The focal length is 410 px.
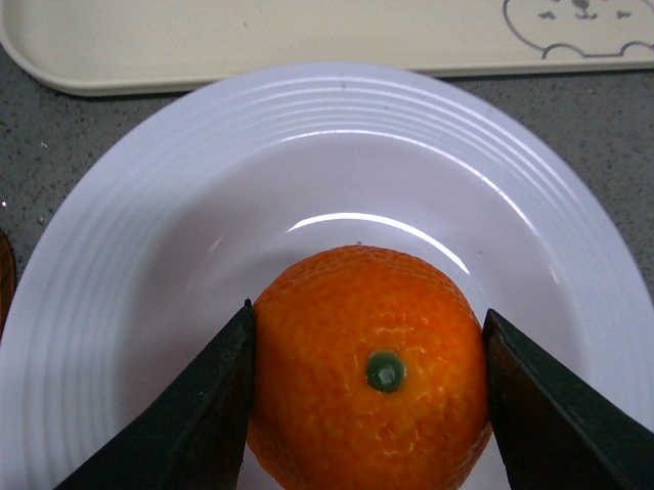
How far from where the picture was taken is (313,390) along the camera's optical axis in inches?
3.17

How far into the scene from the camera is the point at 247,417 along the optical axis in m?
0.08

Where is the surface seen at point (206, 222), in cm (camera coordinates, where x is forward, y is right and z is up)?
(14.5, -4.3, 0.8)

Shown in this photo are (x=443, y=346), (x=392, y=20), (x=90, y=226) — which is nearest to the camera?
(x=443, y=346)

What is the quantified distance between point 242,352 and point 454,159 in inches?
4.77

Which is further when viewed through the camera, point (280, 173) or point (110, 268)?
point (280, 173)

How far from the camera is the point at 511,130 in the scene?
0.544 ft

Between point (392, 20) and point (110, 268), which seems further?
point (392, 20)

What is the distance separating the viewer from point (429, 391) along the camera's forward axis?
80mm

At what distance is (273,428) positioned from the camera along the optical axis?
0.275 feet

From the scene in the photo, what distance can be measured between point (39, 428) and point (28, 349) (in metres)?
0.02

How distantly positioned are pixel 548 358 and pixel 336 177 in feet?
0.34

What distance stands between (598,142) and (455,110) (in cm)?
11.5

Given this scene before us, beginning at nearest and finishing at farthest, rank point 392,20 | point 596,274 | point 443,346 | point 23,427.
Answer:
point 443,346 < point 23,427 < point 596,274 < point 392,20

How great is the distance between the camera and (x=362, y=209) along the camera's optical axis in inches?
6.68

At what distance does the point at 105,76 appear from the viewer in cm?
17.1

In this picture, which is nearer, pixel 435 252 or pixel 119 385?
pixel 119 385

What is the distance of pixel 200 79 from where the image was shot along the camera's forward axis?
176 mm

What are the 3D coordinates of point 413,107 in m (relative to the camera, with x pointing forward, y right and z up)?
(0.163, 0.035, 0.054)

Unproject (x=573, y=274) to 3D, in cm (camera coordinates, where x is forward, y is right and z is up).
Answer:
(15.4, 9.4, -1.1)

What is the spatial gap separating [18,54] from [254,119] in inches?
3.94

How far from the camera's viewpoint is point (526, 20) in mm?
243

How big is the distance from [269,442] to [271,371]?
15mm
